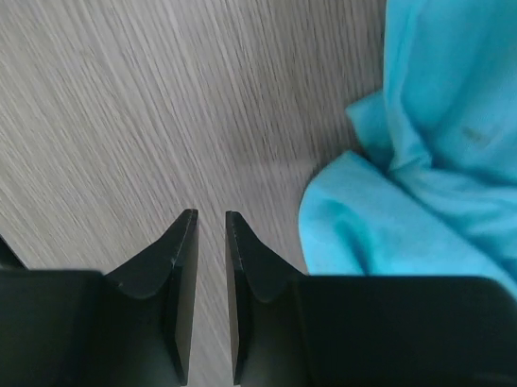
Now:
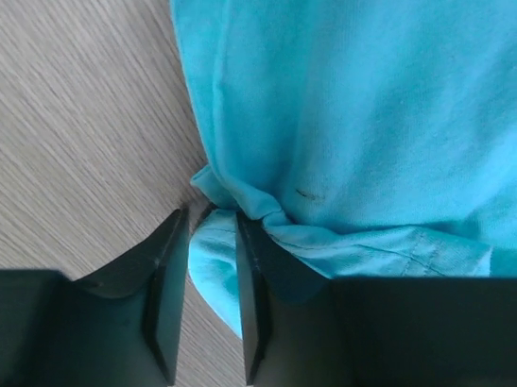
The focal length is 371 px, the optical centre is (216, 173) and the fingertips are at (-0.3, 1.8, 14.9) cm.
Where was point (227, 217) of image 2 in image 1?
[355, 160]
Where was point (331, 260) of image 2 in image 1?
[466, 215]
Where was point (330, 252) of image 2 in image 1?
[470, 205]
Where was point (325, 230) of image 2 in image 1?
[472, 180]
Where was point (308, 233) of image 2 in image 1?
[458, 181]
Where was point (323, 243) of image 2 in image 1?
[470, 194]
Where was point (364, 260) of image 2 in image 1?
[502, 217]
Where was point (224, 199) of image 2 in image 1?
[374, 135]
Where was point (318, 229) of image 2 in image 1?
[465, 178]
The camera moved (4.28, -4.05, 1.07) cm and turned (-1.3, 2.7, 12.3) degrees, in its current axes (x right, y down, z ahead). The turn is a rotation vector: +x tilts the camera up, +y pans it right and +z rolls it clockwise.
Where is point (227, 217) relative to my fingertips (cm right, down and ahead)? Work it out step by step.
Match in image 1: (355, 160)
Lens distortion: small
Corrected for the turn = (355, 160) rotated by (1.3, -2.7, -12.3) degrees = (329, 125)
Disparity in x = 329 − 227 = 102 px
Pixels from centre = 329 − 216 = 113 px
Depth = (focal length × move right − pixels from centre × move ahead) / disparity = (371 × 4.28 − 113 × 1.07) / 102 = (1587.88 − 120.91) / 102 = 1466.97 / 102 = 14.4 cm
Right of the camera = (x − centre x) × depth / focal length = (227 − 216) × 14.4 / 371 = 0.4 cm
Down from the camera = (y − centre y) × depth / focal length = (217 − 173) × 14.4 / 371 = 1.7 cm
Offset = (right, down, depth) − fingertips = (0.4, 1.7, 14.4) − (-0.3, 1.8, 14.9) = (0.7, -0.1, -0.5) cm
Between the fingers? yes
